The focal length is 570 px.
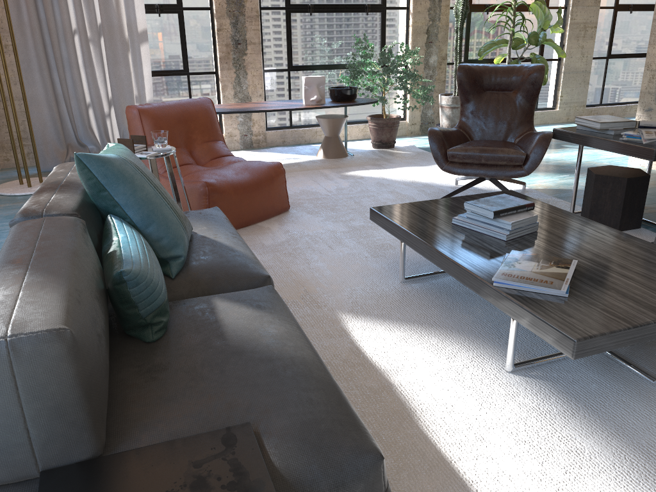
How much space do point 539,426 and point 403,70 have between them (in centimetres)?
447

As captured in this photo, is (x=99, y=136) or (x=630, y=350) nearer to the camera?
(x=630, y=350)

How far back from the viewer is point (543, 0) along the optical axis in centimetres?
605

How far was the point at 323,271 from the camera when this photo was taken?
298cm

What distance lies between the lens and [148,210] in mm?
2003

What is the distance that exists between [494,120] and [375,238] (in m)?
1.63

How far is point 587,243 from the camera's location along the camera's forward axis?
8.06 feet

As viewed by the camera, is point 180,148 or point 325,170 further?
point 325,170

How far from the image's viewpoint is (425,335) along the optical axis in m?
2.34

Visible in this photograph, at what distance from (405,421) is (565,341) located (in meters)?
0.56

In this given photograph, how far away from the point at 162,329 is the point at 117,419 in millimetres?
362

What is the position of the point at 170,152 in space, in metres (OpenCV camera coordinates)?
(-0.83, -0.49, 3.01)

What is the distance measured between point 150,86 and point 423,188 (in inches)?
114

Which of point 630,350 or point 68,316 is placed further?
point 630,350

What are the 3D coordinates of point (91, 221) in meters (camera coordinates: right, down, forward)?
(-0.79, -0.08, 1.90)

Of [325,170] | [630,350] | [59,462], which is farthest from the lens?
[325,170]

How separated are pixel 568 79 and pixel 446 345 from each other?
6.44 meters

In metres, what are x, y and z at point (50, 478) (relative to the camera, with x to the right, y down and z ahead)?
(-0.54, 0.45, 1.10)

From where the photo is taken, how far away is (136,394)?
1.38 metres

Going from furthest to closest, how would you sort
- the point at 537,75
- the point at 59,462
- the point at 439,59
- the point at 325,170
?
the point at 439,59, the point at 325,170, the point at 537,75, the point at 59,462

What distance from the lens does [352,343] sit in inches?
90.3

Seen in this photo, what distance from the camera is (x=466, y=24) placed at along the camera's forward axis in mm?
6797

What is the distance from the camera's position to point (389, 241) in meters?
3.38
